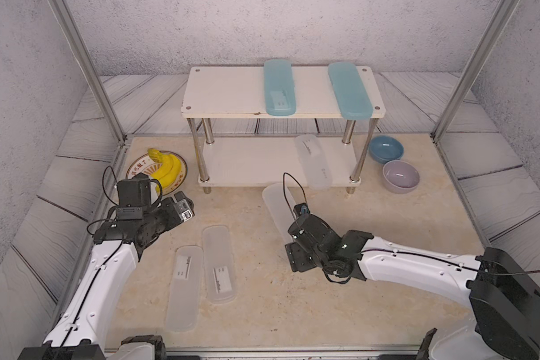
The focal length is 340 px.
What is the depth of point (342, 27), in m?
0.964
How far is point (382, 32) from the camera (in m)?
0.978
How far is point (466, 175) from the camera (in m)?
1.128
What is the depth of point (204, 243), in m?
0.953
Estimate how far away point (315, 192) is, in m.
1.073
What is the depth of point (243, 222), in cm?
100.9
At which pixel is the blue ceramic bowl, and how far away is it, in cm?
(383, 149), 116.9 cm
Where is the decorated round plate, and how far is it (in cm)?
(143, 164), 114.5 cm
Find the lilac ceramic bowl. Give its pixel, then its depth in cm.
(399, 176), 108.1 cm
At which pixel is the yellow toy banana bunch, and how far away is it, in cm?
(167, 170), 106.5 cm
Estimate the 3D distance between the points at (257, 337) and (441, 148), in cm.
94.5
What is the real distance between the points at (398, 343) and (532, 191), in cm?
50.8
